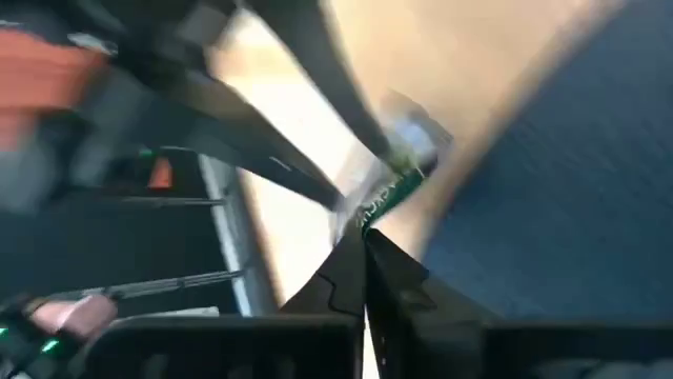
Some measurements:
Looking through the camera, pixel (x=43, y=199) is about 114 mm away.
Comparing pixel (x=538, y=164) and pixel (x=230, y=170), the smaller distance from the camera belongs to pixel (x=538, y=164).
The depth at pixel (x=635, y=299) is 97 mm.
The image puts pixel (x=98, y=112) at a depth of 105 mm.
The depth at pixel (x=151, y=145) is 112 mm.
